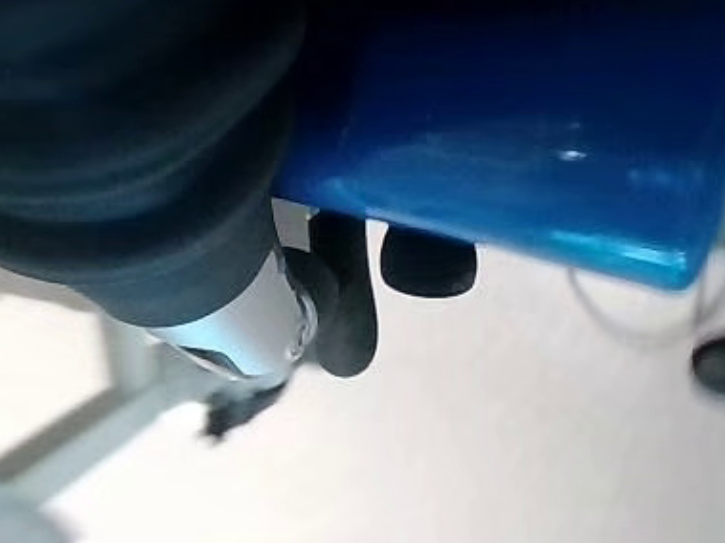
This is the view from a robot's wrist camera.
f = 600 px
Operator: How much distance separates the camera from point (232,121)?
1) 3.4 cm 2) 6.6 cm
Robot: 2
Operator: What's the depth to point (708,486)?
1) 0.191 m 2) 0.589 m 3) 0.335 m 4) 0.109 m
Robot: 2
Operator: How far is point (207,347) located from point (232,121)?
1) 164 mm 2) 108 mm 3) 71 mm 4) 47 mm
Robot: 4
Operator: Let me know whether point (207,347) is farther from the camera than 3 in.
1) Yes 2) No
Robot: 1
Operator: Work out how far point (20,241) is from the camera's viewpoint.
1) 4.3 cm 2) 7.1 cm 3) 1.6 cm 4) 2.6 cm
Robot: 2
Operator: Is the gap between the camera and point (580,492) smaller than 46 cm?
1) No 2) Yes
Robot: 1
